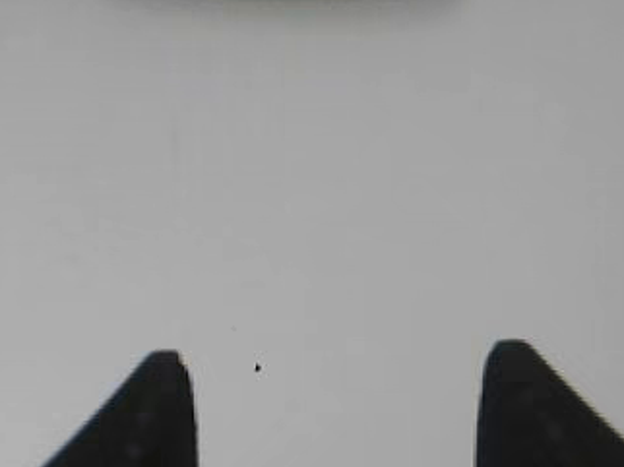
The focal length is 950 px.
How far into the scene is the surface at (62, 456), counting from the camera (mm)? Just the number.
92

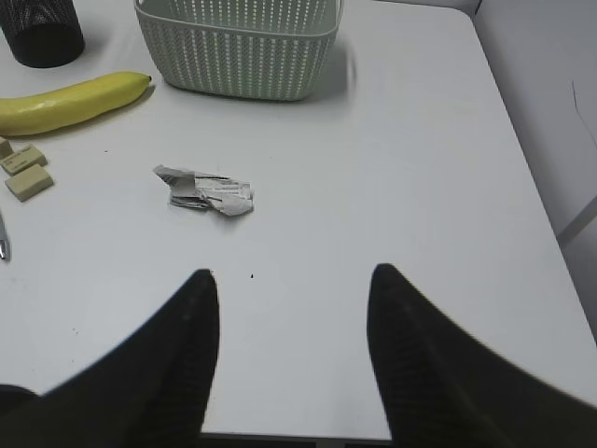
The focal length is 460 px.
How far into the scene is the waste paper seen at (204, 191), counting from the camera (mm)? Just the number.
406

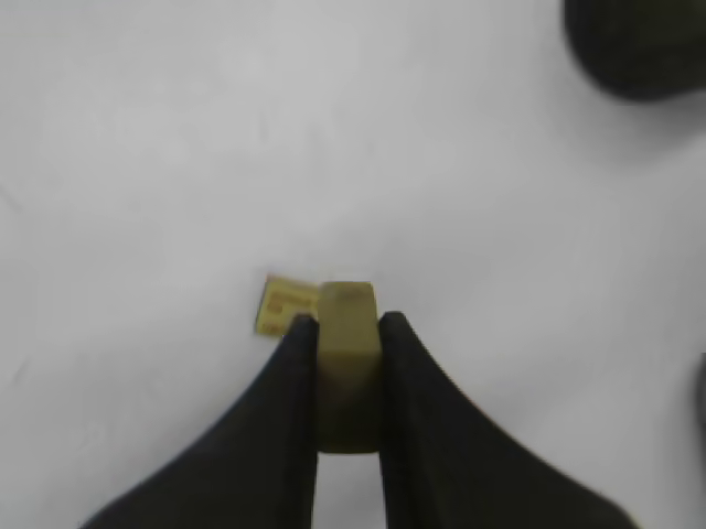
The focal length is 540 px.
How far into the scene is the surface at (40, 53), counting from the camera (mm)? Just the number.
184

